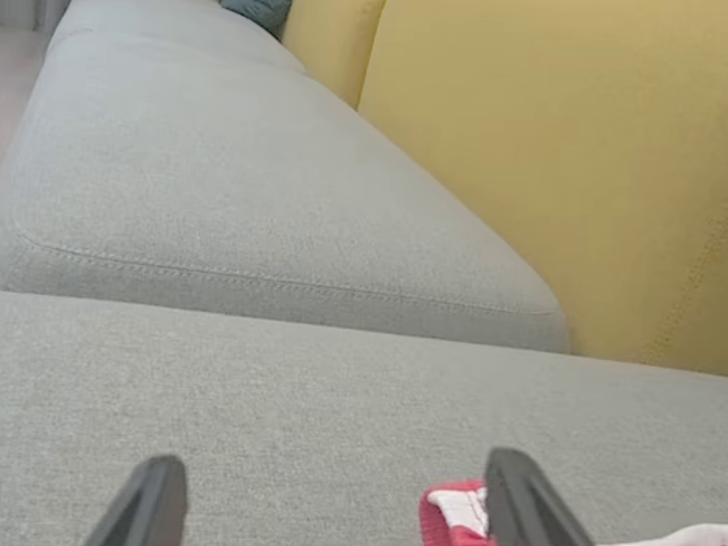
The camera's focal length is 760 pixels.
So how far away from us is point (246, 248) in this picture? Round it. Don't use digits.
Sixty-five centimetres
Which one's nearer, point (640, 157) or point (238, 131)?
Point (640, 157)
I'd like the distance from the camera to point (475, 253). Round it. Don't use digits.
Seventy-nine centimetres
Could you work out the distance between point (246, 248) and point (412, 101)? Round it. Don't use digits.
Eighty-two centimetres
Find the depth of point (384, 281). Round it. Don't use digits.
Sixty-eight centimetres
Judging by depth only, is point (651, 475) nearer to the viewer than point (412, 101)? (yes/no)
Yes
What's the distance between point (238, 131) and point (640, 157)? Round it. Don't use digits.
Forty-four centimetres
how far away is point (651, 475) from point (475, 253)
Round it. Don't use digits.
Forty-three centimetres
